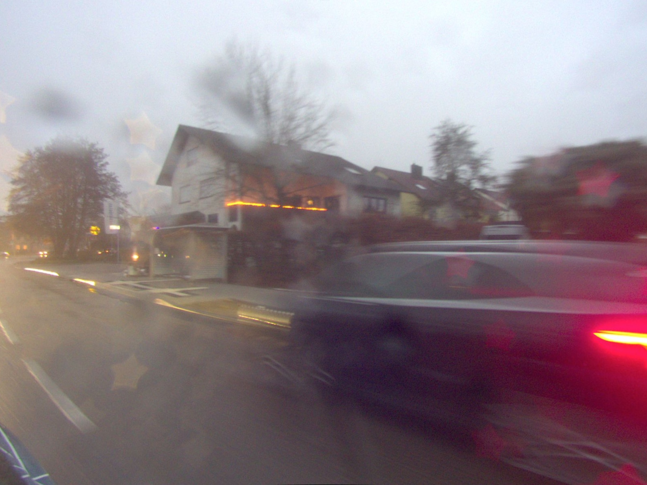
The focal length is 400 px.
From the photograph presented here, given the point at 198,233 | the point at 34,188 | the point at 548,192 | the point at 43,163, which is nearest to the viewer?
the point at 548,192

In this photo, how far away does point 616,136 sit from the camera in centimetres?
982

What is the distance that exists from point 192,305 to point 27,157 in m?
62.8

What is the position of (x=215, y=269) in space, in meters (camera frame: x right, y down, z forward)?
(-4.57, 1.13, 17.12)

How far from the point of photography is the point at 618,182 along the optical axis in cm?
941

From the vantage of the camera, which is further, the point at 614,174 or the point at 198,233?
the point at 198,233

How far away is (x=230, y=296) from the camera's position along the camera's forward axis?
12.8 m

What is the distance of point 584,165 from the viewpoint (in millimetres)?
9786

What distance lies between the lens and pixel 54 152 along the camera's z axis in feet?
158

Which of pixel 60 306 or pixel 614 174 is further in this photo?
pixel 60 306

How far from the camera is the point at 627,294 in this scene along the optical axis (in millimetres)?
2571

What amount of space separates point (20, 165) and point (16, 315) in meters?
62.3

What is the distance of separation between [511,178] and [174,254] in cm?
1994

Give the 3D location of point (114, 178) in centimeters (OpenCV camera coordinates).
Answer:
(-2903, -872, 5650)

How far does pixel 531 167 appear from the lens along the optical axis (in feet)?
34.3

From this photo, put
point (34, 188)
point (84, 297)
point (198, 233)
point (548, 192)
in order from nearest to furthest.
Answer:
point (548, 192)
point (84, 297)
point (198, 233)
point (34, 188)

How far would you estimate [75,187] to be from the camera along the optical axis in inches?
1972

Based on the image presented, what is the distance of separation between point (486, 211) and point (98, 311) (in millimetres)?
22487

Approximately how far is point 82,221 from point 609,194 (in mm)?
59238

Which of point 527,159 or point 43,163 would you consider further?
point 43,163

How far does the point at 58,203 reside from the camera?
4754 cm

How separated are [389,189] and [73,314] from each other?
26.9 meters

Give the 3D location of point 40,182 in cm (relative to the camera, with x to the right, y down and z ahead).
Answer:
(-3536, -738, 5086)
